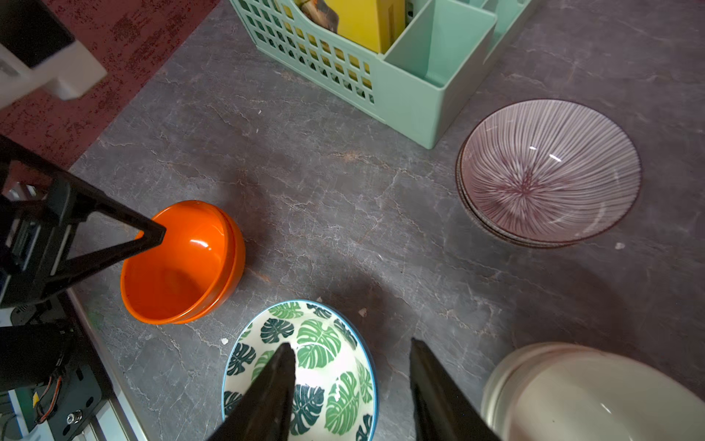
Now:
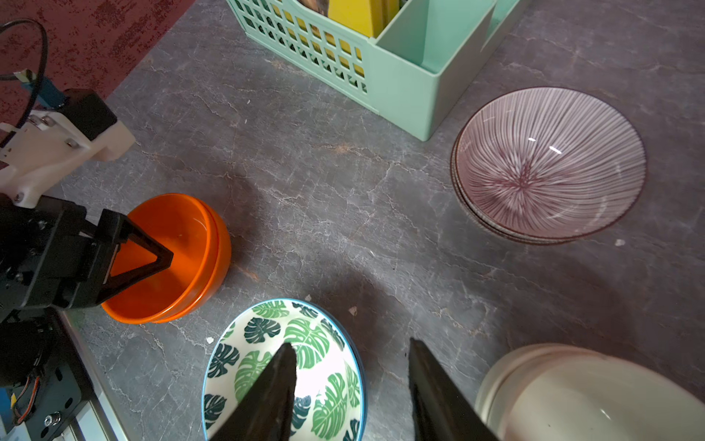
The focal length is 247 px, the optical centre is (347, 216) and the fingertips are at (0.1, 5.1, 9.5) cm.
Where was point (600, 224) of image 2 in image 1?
[598, 229]
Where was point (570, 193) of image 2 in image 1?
[570, 199]
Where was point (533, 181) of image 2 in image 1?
[535, 187]
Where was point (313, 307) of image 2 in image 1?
[326, 308]
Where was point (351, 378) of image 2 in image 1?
[363, 376]
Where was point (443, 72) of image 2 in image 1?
[448, 85]
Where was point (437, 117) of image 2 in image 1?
[442, 127]
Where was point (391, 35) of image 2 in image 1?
[398, 50]
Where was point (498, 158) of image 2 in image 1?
[501, 166]
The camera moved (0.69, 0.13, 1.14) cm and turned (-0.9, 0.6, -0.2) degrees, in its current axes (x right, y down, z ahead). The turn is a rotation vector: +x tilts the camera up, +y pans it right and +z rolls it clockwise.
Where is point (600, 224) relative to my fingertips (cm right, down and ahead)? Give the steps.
Match in image 1: (598, 229)
Lens distortion: small
With the camera's turn undone = (598, 229) rotated by (0.9, -0.6, 0.2) degrees = (593, 226)
Disparity in x = 593 - 600 = -7 px, too small to triangulate
Depth ≈ 15.2 cm
Right of the camera = (x - centre x) × depth / focal length = (600 - 347) × 15.2 / 247 = 15.6 cm
Down from the camera = (y - centre y) × depth / focal length = (224 - 216) × 15.2 / 247 = 0.5 cm
Offset = (right, down, depth) - fingertips = (15.6, 0.5, 15.2) - (0.1, 5.1, 9.5) = (15.5, -4.6, 5.7) cm
Between the fingers? no
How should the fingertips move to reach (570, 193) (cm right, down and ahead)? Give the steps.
Match in image 1: (570, 199)
Lens distortion: small
With the camera's turn undone = (570, 199) rotated by (0.9, -0.6, 0.2) degrees = (566, 196)
Disparity in x = 566 - 570 = -4 px, too small to triangulate
Depth ≈ 19.4 cm
Right of the camera ≈ 17.5 cm
Down from the camera ≈ -1.6 cm
Offset = (right, down, depth) - fingertips = (17.5, -1.6, 19.4) - (0.1, 5.1, 9.5) = (17.4, -6.7, 9.9) cm
Between the fingers? no
